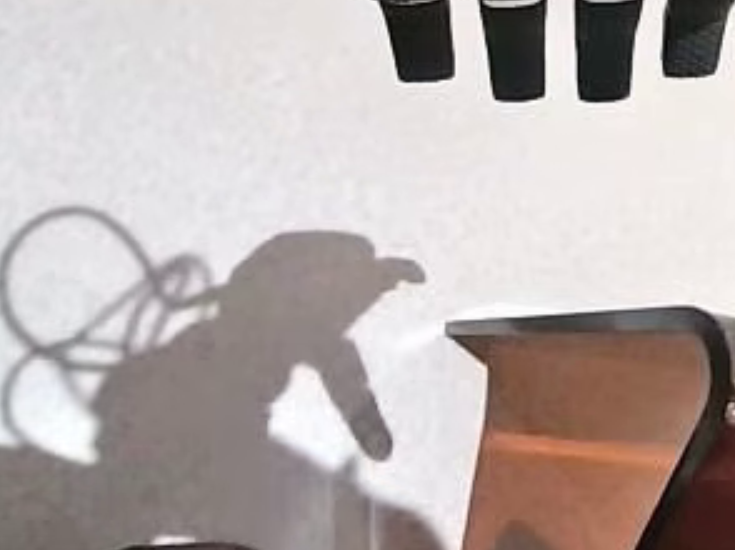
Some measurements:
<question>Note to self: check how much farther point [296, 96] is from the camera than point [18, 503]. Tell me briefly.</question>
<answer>by 8.8 centimeters</answer>
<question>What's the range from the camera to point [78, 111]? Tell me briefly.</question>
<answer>It's 58.3 centimeters away.</answer>
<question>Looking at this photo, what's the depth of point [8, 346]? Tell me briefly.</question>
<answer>54.8 centimeters.</answer>
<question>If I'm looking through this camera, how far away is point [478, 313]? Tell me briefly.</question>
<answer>61.2 centimeters.</answer>
